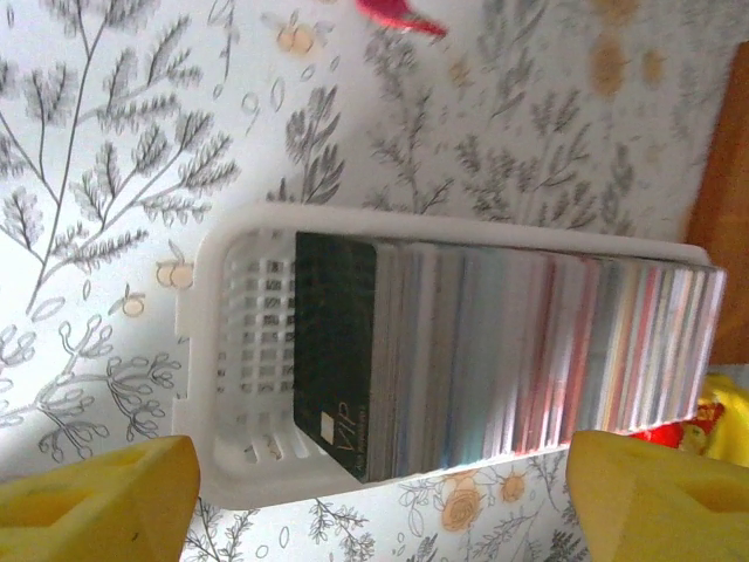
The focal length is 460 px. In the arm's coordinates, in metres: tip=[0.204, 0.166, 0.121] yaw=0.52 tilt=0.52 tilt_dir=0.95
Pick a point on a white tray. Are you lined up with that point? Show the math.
White tray: at (228, 353)
Where the gripper would land: (257, 318)
Offset right in the picture ≈ -0.013 m
Offset up in the picture ≈ -0.012 m
Picture right, in the arm's axes = (cos(yaw), sin(yaw)) = (cos(0.52), sin(0.52)) = (0.868, 0.497)
Picture up, in the arm's axes = (-sin(yaw), cos(yaw)) = (-0.497, 0.868)
Move = offset right × picture right + offset up × picture up = -0.013 × (0.868, 0.497) + (-0.012) × (-0.497, 0.868) = (-0.005, -0.017) m
Goal = tip + move = (0.204, 0.166) + (-0.005, -0.017) = (0.199, 0.149) m
Distance to move = √((-0.005)² + (-0.017)²) = 0.018 m
Lined up (within 0.02 m)? 0.018 < 0.02, so yes
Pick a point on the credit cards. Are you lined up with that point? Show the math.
Credit cards: at (503, 353)
Where the gripper would land: (257, 318)
Offset right in the picture ≈ 0.079 m
Offset up in the picture ≈ -0.011 m
Picture right, in the arm's axes = (cos(yaw), sin(yaw)) = (cos(0.52), sin(0.52)) = (0.868, 0.497)
Picture up, in the arm's axes = (-sin(yaw), cos(yaw)) = (-0.497, 0.868)
Move = offset right × picture right + offset up × picture up = 0.079 × (0.868, 0.497) + (-0.011) × (-0.497, 0.868) = (0.074, 0.030) m
Goal = tip + move = (0.204, 0.166) + (0.074, 0.030) = (0.278, 0.196) m
Distance to move = √(0.074² + 0.030²) = 0.080 m
Lined up (within 0.02 m)? 0.080 ≥ 0.02, so no
